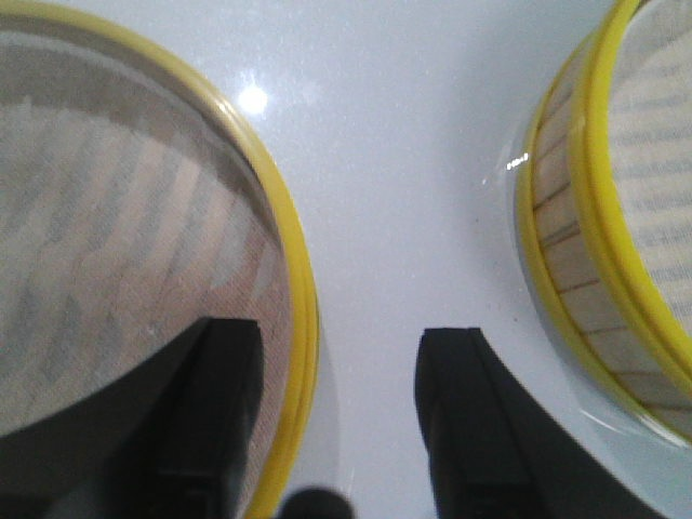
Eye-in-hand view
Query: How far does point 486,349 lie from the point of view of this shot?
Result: 10.4 centimetres
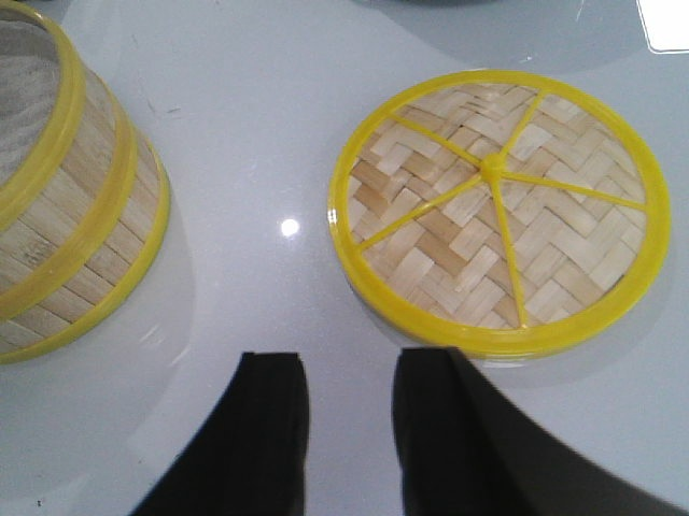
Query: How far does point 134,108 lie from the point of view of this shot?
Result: 46.9 centimetres
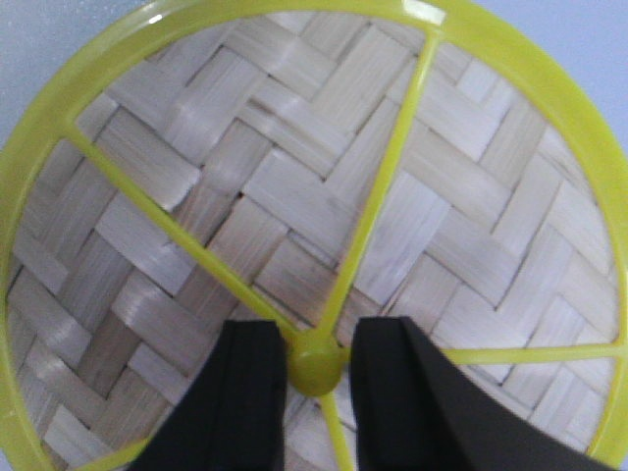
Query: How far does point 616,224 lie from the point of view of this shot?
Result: 15.0 centimetres
